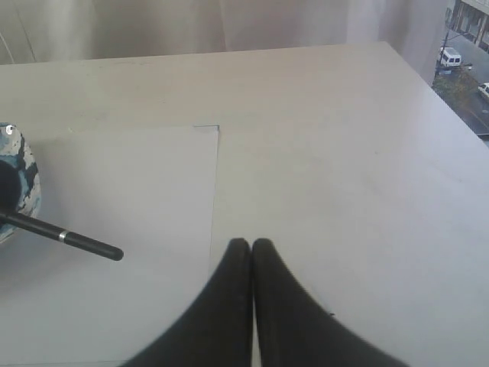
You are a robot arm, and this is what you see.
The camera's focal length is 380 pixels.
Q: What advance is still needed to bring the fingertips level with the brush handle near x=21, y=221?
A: ~17.3 cm
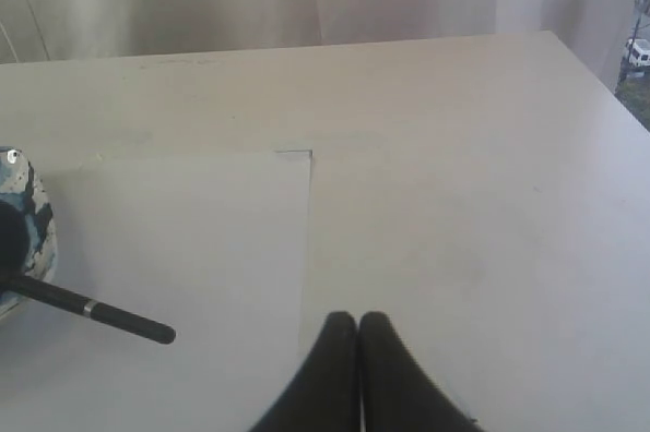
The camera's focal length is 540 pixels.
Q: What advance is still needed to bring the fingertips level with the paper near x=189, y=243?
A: ~26.2 cm
